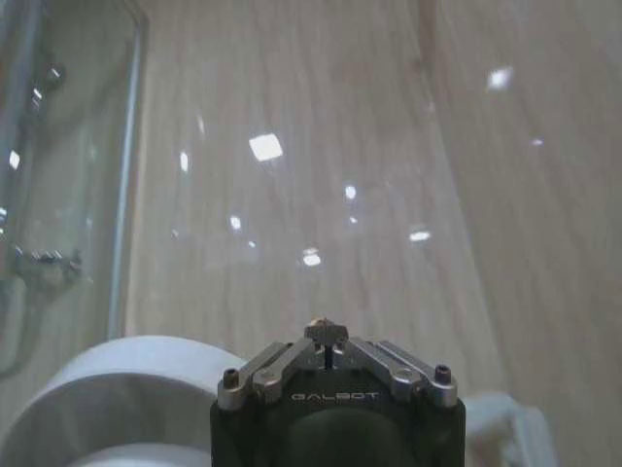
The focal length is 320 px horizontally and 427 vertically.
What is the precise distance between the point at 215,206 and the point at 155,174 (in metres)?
0.277

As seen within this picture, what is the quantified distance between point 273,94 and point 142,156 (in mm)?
488

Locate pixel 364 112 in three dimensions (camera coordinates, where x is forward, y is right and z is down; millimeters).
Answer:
(983, 162, -296)

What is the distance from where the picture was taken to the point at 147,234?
3.135 feet

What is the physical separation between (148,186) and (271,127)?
1.425ft

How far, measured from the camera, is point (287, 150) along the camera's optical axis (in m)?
0.984

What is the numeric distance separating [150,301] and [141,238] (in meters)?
0.167

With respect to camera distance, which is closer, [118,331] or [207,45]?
[118,331]

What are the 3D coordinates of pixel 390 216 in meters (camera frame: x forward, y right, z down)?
(0.829, 0.203, -0.045)

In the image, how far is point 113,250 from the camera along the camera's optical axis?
0.948 metres

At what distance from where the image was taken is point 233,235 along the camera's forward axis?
2.949ft

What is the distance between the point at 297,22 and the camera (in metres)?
1.170

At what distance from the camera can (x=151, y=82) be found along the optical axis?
4.027ft

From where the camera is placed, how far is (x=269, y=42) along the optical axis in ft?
3.832

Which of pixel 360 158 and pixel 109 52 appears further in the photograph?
pixel 109 52

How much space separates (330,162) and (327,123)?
128mm

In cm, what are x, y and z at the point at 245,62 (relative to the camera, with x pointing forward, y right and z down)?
(115.5, -24.7, -48.4)

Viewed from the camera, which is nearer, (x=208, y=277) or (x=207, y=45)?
(x=208, y=277)

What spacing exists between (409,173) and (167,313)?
71.6 centimetres

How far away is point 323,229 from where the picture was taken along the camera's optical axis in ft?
2.791

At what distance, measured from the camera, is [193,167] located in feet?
3.389
